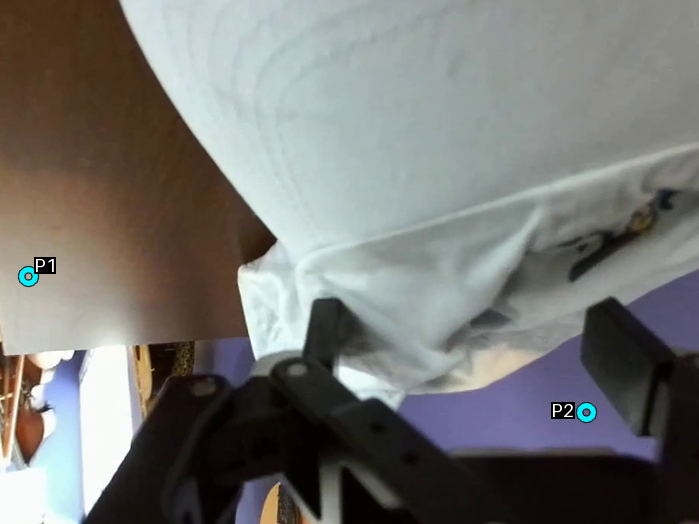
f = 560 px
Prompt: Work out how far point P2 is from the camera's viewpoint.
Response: approx. 46.1 cm

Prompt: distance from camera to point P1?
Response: approx. 21.2 cm

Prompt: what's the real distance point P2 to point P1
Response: approx. 42.0 cm

